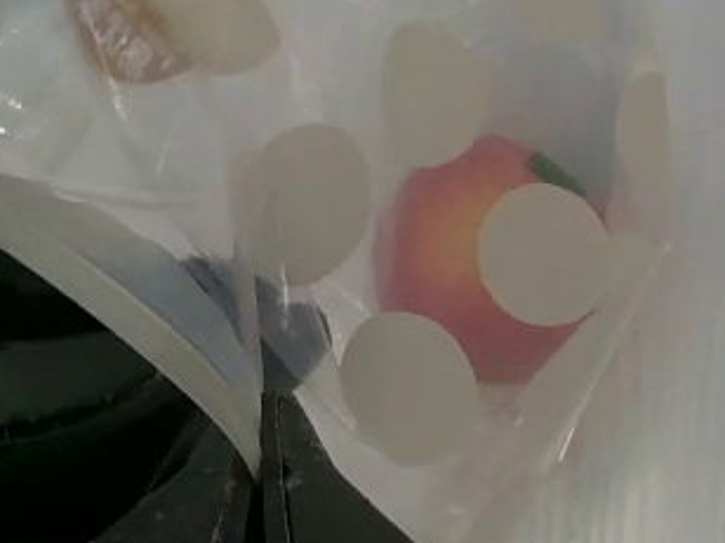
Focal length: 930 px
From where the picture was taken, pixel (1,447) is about 12.6 centimeters away.
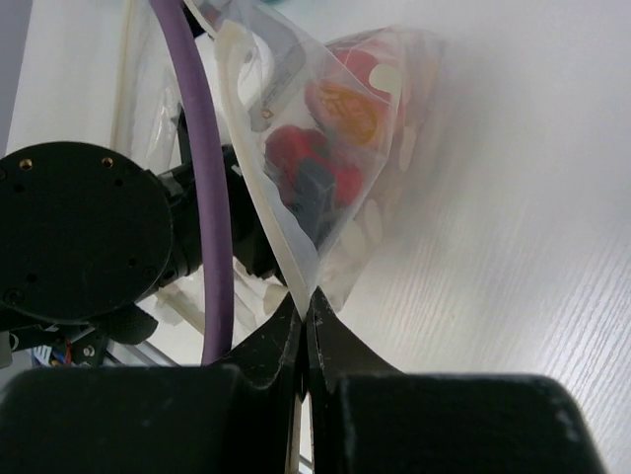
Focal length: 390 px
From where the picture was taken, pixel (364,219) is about 31.4 centimeters away.
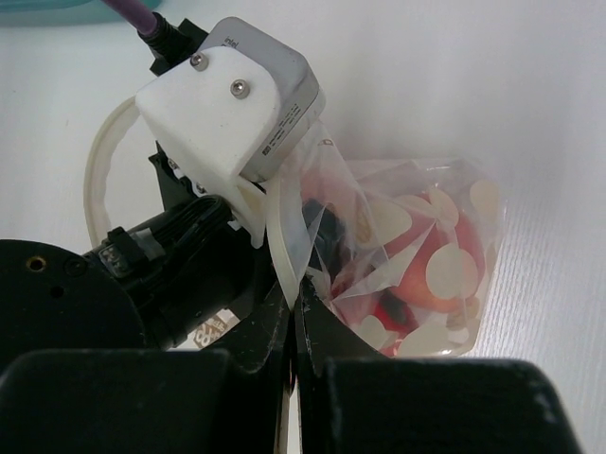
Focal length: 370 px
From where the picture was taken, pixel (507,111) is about 27.0 centimeters away.
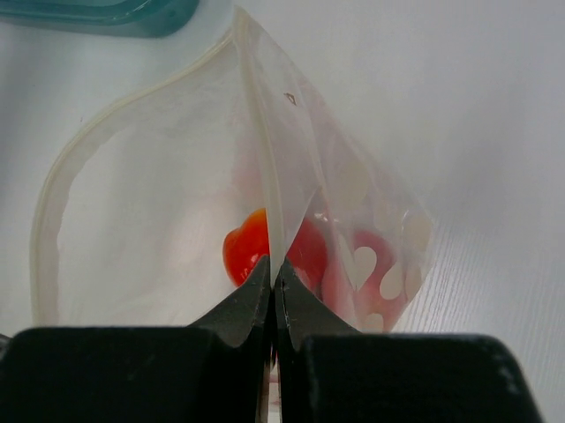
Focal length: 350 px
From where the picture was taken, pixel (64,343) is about 3.3 centimeters away.
